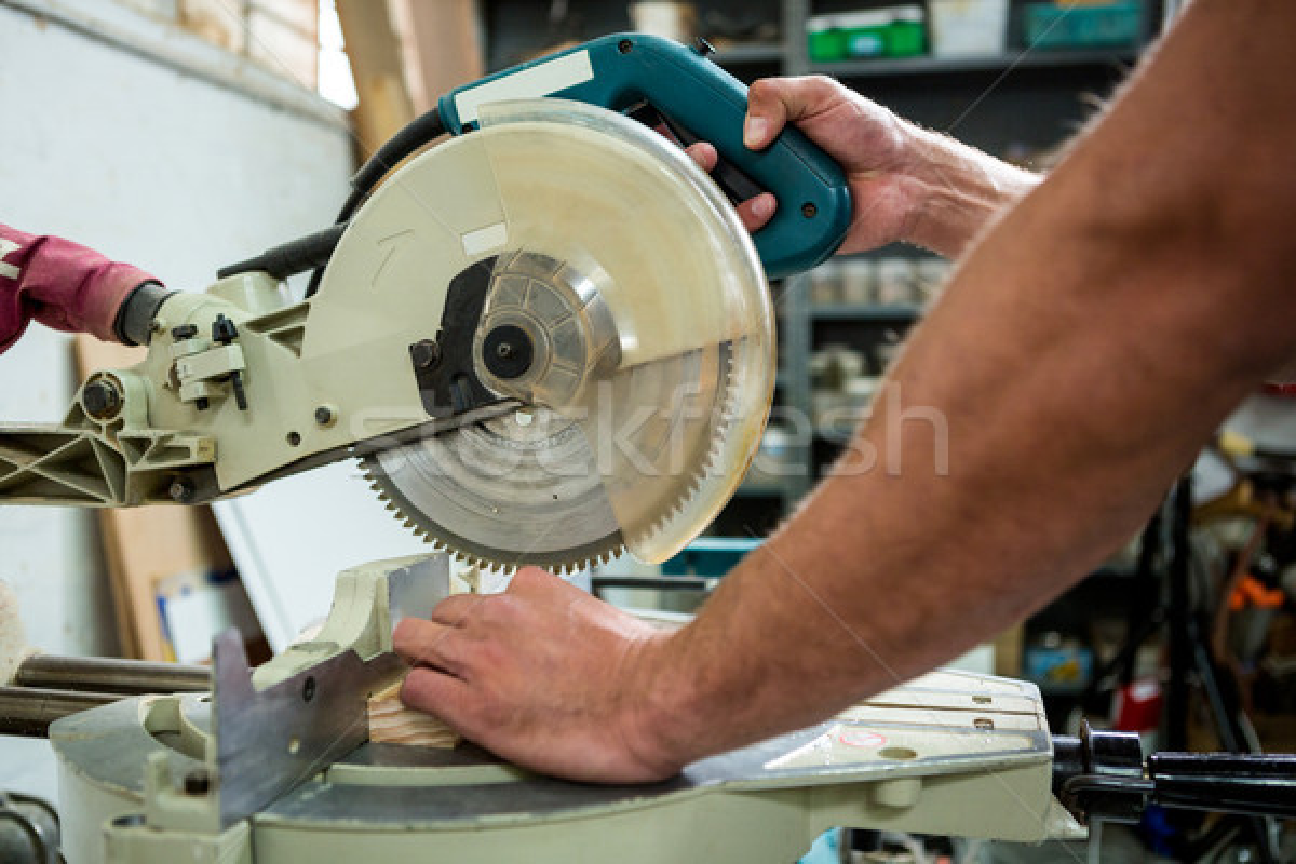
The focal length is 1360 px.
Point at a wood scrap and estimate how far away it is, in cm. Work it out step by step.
Location: (407, 722)
Edges: (370, 705), (456, 746)
Apparent span = √((456 − 370)² + (746 − 705)²) = 95 px
Actual span ≈ 5.5 cm
Depth = focal length × actual span / apparent span = 1360 × 5.5 / 95 = 78.7 cm
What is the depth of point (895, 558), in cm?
60.3
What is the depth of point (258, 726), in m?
0.679
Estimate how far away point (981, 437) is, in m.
0.578
